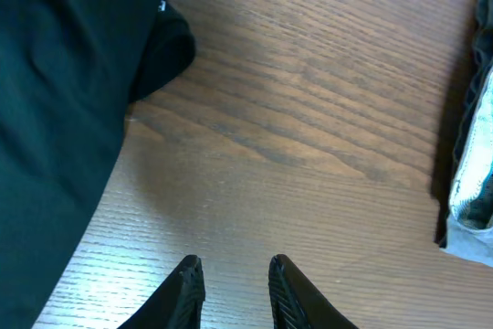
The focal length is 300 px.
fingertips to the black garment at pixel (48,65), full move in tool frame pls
left: 4.0in / up: 2.0in / forward: 3.9in
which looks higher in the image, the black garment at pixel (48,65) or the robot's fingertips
the black garment at pixel (48,65)
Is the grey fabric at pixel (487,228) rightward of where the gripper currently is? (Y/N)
Y
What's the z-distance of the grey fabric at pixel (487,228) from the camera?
8.9in
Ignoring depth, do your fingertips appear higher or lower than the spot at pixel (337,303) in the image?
higher
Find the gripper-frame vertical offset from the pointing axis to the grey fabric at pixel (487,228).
down: 2.8in
